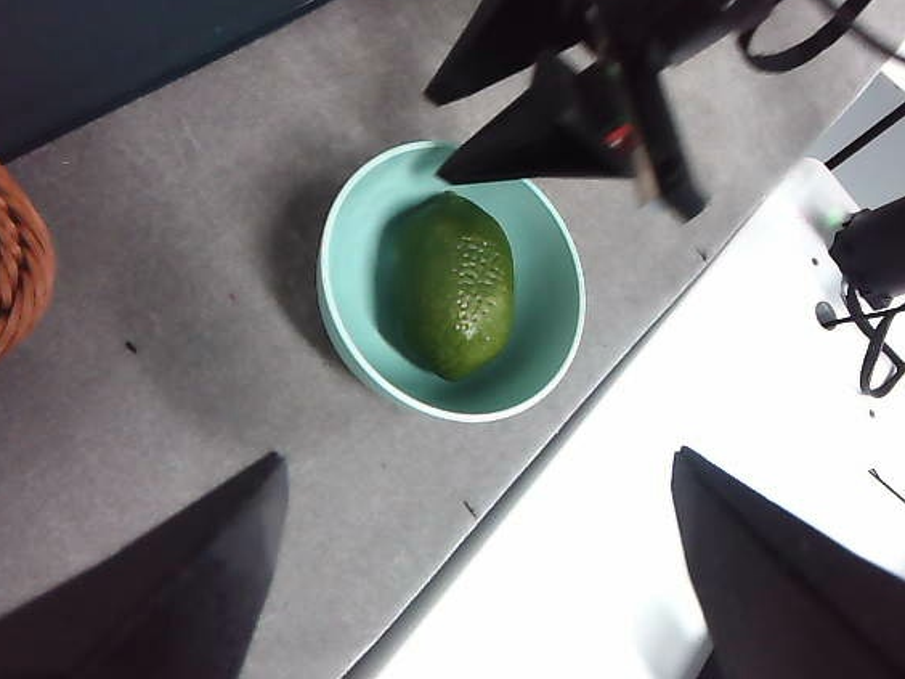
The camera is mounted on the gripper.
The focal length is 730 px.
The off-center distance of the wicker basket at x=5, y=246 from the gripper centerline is 14.4 cm to the left.
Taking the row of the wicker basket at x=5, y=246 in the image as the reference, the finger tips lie below it.
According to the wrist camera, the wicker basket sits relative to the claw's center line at 0.8 cm up.
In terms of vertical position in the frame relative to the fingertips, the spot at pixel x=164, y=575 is further down.
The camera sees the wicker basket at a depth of 21.9 cm.
